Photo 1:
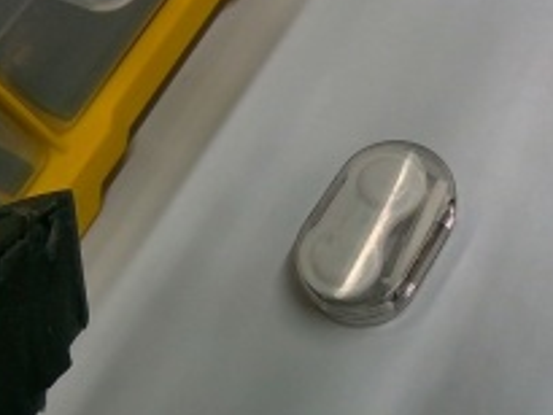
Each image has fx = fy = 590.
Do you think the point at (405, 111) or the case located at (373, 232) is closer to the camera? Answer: case located at (373, 232)
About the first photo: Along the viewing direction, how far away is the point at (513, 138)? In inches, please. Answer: 8.1
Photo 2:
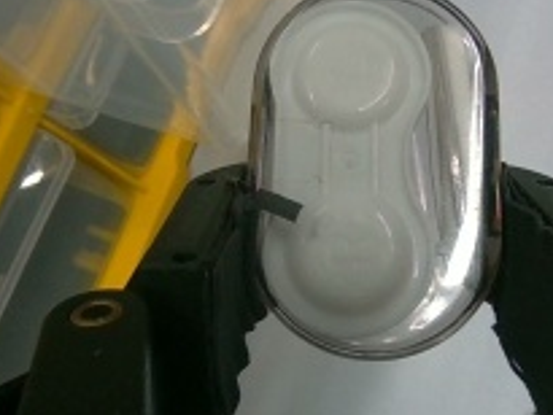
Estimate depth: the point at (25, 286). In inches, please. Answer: 9.1
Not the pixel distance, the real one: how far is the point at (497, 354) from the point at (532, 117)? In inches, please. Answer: 4.4
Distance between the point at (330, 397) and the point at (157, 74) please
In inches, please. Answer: 6.5
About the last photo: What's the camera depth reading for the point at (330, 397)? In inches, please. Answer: 10.1
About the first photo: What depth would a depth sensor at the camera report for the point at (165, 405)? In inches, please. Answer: 7.7
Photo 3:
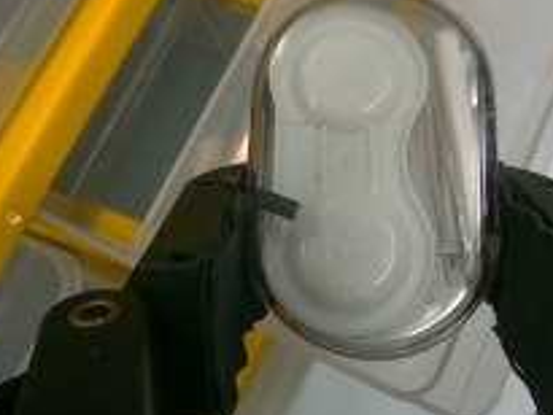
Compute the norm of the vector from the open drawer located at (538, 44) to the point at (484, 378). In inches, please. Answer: 7.4
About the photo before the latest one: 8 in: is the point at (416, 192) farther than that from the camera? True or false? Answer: false
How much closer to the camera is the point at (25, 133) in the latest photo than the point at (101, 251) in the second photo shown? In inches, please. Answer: 5.7
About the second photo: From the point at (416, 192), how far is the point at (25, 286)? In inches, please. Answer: 7.4
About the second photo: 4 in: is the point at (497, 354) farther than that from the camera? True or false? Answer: true
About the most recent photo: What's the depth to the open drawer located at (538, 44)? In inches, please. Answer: 12.6
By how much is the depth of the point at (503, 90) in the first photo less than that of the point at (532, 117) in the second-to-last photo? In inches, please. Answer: 2.2
